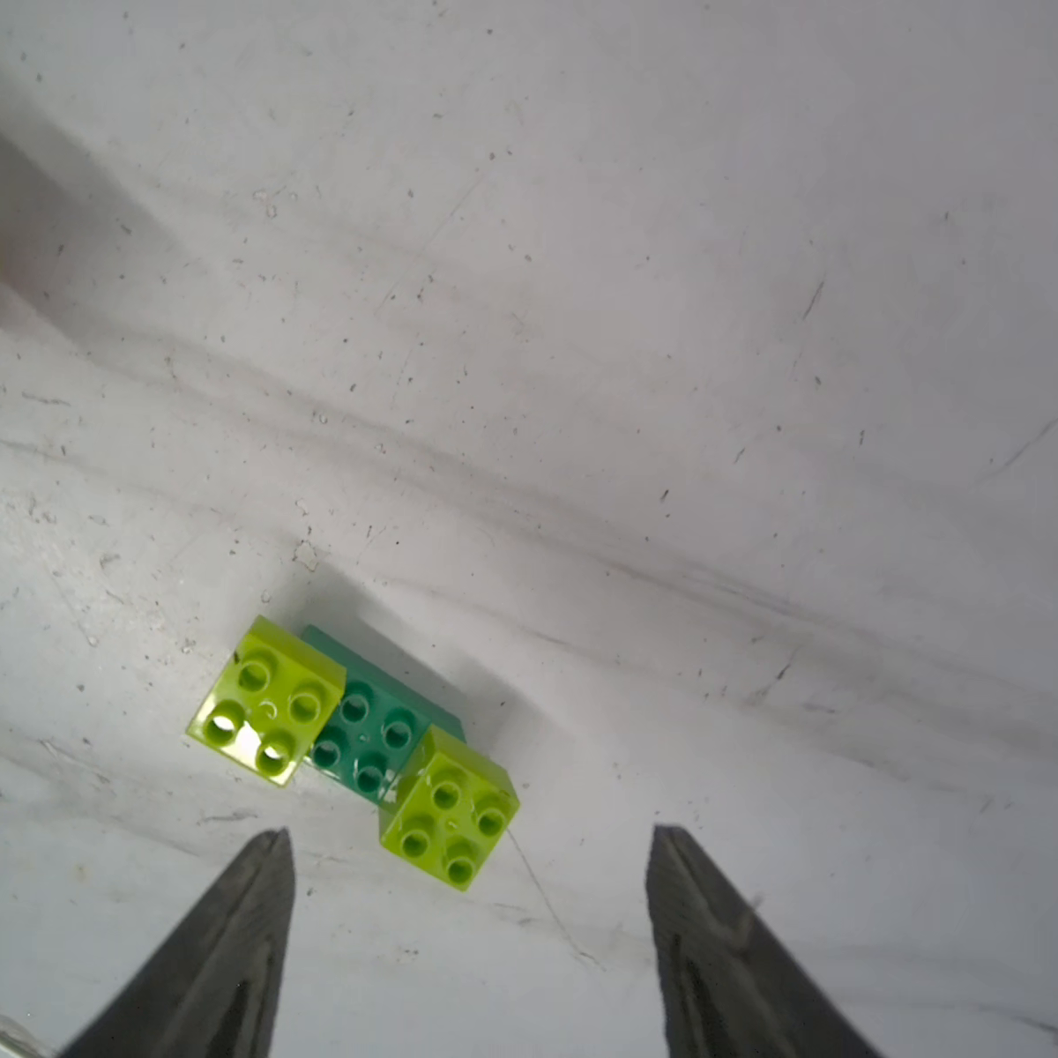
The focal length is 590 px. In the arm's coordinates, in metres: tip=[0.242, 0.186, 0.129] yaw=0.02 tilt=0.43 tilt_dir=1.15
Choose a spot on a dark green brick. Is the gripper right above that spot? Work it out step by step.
Dark green brick: at (372, 731)
Where the gripper would land: (411, 659)
Gap right in the picture ~ -0.013 m
Gap up in the picture ~ -0.017 m
Picture right, in the arm's axes = (cos(yaw), sin(yaw)) = (cos(0.02), sin(0.02)) = (1.000, 0.020)
Picture up, in the arm's axes = (-sin(yaw), cos(yaw)) = (-0.020, 1.000)
Move = gap right * picture right + gap up * picture up = -0.013 * (1.000, 0.020) + (-0.017) * (-0.020, 1.000) = (-0.013, -0.017) m
Goal = tip + move = (0.242, 0.186) + (-0.013, -0.017) = (0.229, 0.169) m
Length of the move = sqrt((-0.013)**2 + (-0.017)**2) = 0.021 m
Lined up (within 0.02 m)? 0.021 >= 0.02, so no
